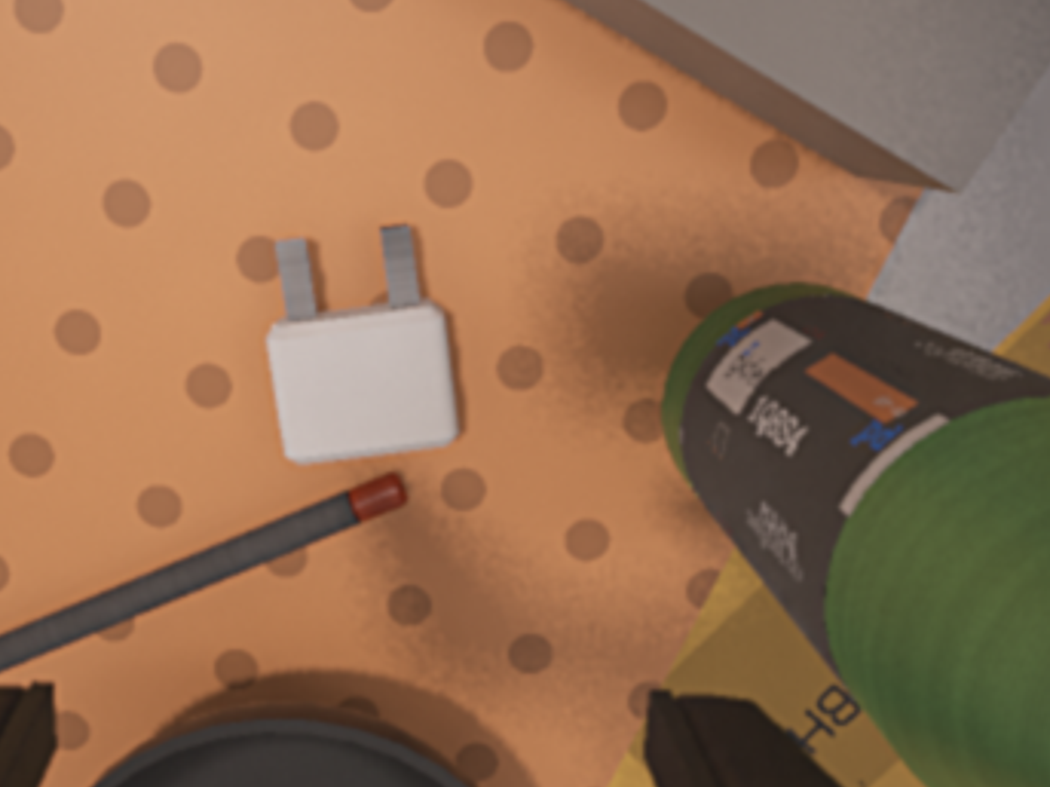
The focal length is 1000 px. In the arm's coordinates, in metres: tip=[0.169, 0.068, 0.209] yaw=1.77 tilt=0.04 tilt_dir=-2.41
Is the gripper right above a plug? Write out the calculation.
Plug: pixel (359, 362)
Spot straight below the gripper: (371, 378)
Gap right in the picture ≈ -0.002 m
Gap up in the picture ≈ 0.004 m
Picture right, in the arm's axes = (cos(yaw), sin(yaw)) = (cos(1.77), sin(1.77)) = (-0.198, 0.980)
Picture up, in the arm's axes = (-sin(yaw), cos(yaw)) = (-0.980, -0.198)
Move = gap right × picture right + gap up × picture up = -0.002 × (-0.198, 0.980) + 0.004 × (-0.980, -0.198) = (-0.004, -0.003) m
Goal = tip + move = (0.169, 0.068) + (-0.004, -0.003) = (0.165, 0.065) m
Distance to move = √((-0.004)² + (-0.003)²) = 0.005 m
Lined up (within 0.02 m)? 0.005 < 0.02, so yes
